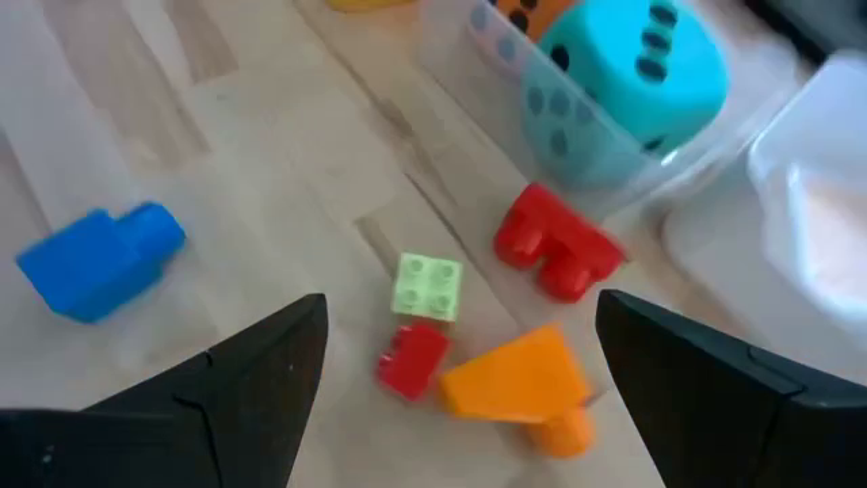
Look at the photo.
[request] Suppose the robot spins its wrist half a turn around the camera's viewing axis. Would the blue block at (95, 263) then appear right or left of the light green block at (428, 275)?
[reply] right
[request] From the camera's view, is it untrue that the red block at (543, 231) is not to the right of the blue block at (95, 263)?
[reply] yes
[request] Which of left or right would make the claim 'the red block at (543, 231) isn't on the gripper's ___' a lie, judging by the camera view?
[reply] right
